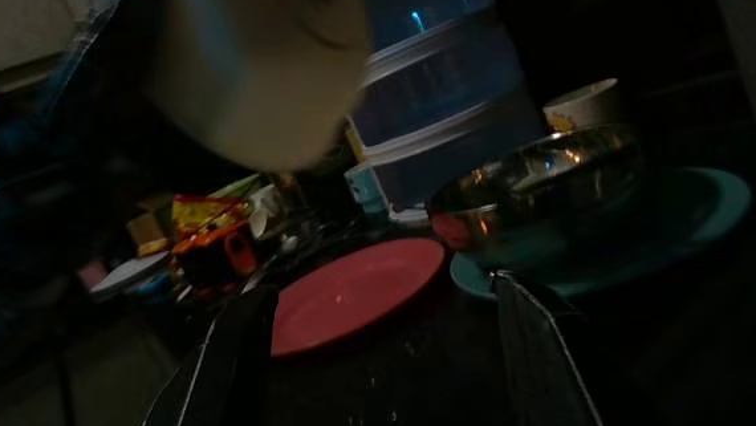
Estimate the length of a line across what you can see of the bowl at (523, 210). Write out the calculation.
Physical size ≈ 14.8 cm
Opposite edges: (449, 246), (641, 155)
Size in the image = sqrt((641 - 449)^2 + (246 - 155)^2) = 212 px
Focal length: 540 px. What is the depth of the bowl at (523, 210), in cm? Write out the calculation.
Depth = focal length * physical size / size in the image = 540 * 14.8 / 212 = 37.7 cm
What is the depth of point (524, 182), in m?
0.47
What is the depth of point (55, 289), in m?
0.25
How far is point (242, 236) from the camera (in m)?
0.82
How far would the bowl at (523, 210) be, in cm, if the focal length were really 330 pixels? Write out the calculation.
Depth = focal length * physical size / size in the image = 330 * 14.8 / 212 = 23.0 cm
